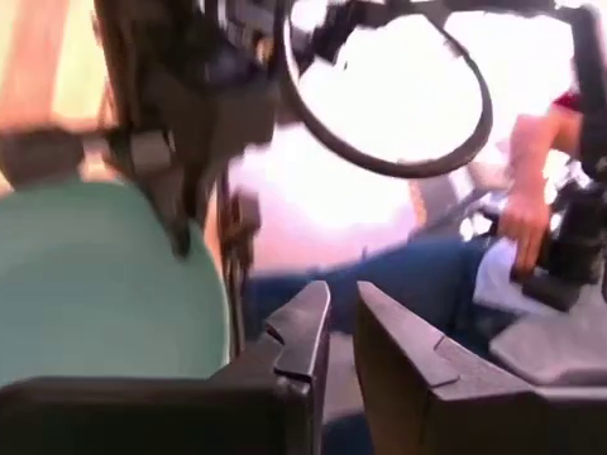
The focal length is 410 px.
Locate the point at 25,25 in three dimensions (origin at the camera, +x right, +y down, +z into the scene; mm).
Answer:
(-302, -219, 432)

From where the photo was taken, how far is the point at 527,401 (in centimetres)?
3.6

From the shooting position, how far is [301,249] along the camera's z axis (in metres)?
1.369

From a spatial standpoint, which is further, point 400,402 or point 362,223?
point 362,223

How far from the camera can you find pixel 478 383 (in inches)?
2.29

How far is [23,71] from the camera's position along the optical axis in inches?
15.93

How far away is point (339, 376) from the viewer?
1.248 metres

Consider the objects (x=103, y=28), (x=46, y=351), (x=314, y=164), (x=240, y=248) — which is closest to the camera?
(x=103, y=28)

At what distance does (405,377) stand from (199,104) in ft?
0.579

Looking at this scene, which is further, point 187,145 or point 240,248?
point 240,248

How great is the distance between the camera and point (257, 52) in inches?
7.95

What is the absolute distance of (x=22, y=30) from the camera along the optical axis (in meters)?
0.426

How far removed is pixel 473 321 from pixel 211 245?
67.5cm

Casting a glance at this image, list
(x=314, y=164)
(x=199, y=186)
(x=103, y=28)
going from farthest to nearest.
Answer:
(x=314, y=164) → (x=199, y=186) → (x=103, y=28)

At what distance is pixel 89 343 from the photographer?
1.026ft

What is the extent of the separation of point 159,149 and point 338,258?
1.258 meters

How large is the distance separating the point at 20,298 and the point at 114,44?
0.210m

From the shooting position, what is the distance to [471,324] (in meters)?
0.896

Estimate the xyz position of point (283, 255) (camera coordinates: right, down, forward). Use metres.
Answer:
(-0.065, 0.091, 1.310)

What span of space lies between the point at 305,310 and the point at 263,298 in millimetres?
893

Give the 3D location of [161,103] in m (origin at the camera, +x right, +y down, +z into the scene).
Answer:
(-0.074, -0.065, 0.210)

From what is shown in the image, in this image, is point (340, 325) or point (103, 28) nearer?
point (103, 28)

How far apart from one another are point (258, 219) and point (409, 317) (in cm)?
35.8
